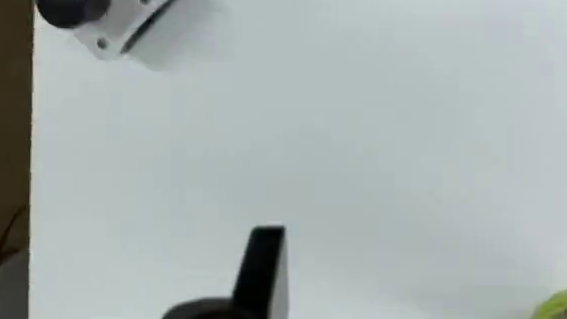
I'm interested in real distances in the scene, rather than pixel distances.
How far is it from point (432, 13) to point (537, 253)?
8.44 inches

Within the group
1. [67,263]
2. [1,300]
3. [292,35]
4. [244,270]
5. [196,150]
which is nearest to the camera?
[244,270]

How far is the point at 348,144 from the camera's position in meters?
0.593

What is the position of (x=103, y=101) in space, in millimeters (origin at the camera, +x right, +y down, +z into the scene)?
(-148, -48, 629)

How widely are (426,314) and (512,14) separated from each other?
262 millimetres

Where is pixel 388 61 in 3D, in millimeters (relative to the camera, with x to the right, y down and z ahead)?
(82, -76, 567)

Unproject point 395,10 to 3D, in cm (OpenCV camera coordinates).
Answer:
(8.5, -11.3, 55.4)

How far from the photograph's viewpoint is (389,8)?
554mm

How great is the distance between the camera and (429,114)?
572 mm

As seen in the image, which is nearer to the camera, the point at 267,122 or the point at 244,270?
the point at 244,270

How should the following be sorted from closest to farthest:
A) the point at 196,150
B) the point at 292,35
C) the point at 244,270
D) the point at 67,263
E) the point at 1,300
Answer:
the point at 244,270 < the point at 292,35 < the point at 196,150 < the point at 67,263 < the point at 1,300

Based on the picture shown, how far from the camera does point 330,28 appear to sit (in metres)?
0.569

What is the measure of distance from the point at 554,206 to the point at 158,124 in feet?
1.086

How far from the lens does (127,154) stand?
25.13 inches

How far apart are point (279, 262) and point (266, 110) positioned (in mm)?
459

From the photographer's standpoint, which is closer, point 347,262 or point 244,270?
point 244,270

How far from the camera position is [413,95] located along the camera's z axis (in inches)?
22.46

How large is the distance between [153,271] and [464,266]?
0.897 feet

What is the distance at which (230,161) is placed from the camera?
2.031 feet

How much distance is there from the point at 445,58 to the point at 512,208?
0.134 metres

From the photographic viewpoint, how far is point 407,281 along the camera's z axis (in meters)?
0.620

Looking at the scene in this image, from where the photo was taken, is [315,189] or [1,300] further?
[1,300]

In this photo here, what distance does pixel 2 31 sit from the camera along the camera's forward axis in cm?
150.9
